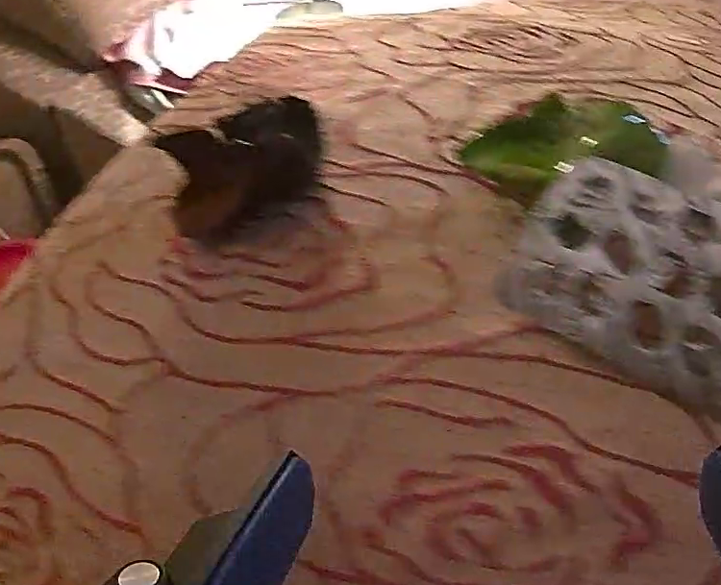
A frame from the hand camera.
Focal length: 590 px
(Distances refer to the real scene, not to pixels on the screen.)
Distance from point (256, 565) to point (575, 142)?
distance from point (575, 142) to point (256, 565) is roughly 15.2 centimetres
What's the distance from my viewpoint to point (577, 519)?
The camera is separated from point (577, 519) by 11.6 centimetres.
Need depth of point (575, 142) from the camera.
Seen from the camera, point (575, 142) lies at a depth of 17.5 centimetres.
